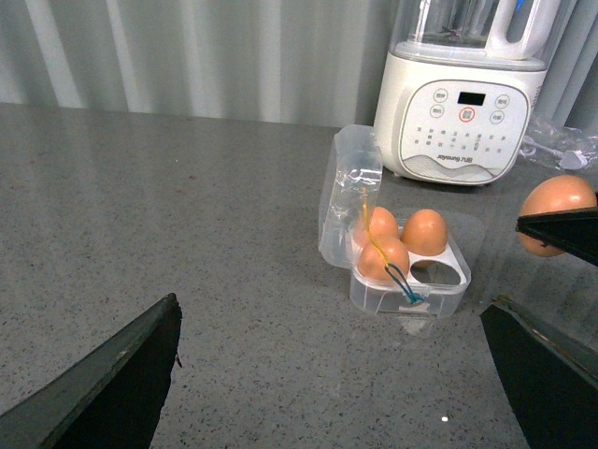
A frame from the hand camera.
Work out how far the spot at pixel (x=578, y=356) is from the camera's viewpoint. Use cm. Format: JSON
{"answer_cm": 7.4}
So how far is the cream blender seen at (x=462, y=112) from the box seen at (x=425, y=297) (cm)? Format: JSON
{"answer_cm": 28.4}
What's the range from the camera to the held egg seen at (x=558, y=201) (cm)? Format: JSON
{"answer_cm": 23.9}
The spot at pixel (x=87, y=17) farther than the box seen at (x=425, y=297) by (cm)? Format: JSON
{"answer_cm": 38.2}
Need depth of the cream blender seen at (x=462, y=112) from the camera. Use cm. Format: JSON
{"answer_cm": 46.9}
